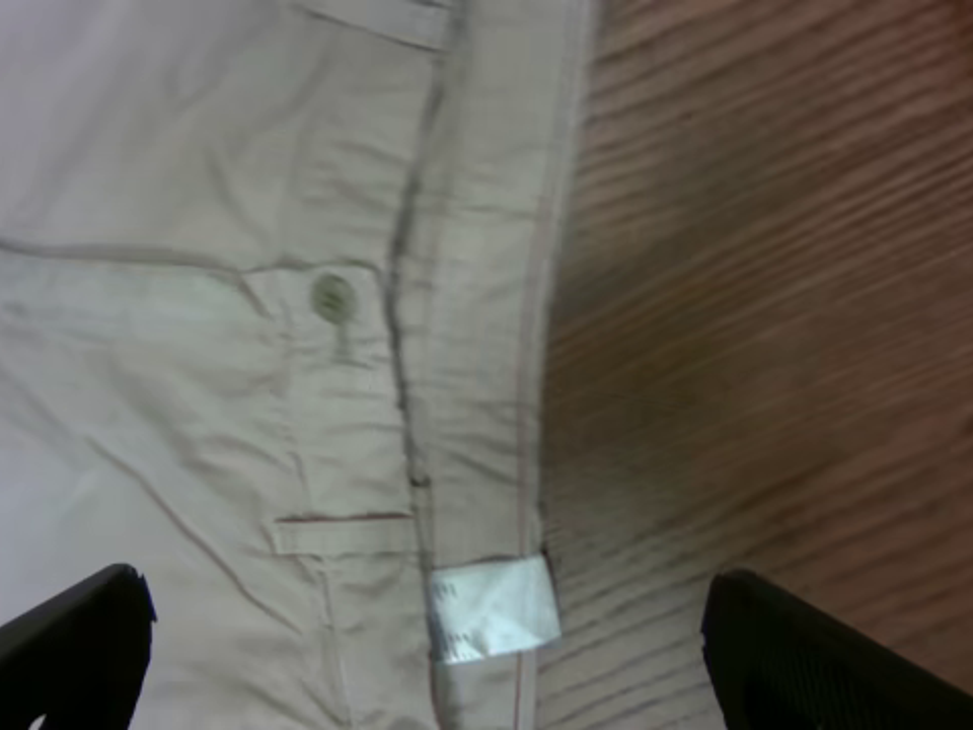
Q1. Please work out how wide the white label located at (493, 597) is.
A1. I'd estimate 4.7 cm.

